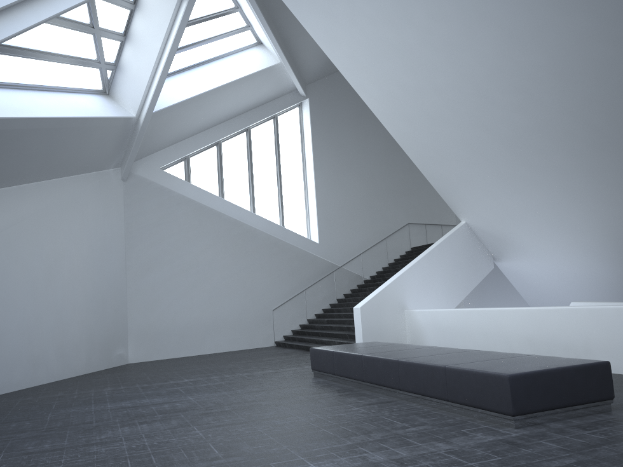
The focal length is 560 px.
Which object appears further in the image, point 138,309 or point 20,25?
point 138,309

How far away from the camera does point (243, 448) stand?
5898 mm

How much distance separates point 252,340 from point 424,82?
1093 centimetres

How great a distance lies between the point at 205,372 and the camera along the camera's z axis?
1324 centimetres

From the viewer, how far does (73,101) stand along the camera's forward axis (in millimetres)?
13815

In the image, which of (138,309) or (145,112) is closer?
(145,112)

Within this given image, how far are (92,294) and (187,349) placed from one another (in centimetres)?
398

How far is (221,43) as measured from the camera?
18.2 m

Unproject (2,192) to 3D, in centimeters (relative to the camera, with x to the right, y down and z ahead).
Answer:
(-683, -91, 1245)

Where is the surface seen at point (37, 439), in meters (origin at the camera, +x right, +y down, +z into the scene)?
(-3.41, 2.57, 6.97)

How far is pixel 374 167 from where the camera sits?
24.3 meters

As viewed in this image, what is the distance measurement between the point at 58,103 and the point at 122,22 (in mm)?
2771

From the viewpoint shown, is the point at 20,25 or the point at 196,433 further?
the point at 20,25

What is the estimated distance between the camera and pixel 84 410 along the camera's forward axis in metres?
8.97

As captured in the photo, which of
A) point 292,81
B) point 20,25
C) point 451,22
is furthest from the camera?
point 292,81

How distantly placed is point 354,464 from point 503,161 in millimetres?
9927

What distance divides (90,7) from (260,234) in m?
9.74

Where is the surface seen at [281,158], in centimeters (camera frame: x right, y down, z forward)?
(-118, -294, 2212)

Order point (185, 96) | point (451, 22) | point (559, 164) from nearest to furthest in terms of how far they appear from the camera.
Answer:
point (451, 22)
point (559, 164)
point (185, 96)

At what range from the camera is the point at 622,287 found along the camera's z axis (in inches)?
584

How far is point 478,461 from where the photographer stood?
490cm

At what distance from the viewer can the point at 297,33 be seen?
19.0 metres

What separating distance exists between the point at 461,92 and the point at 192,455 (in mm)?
9218
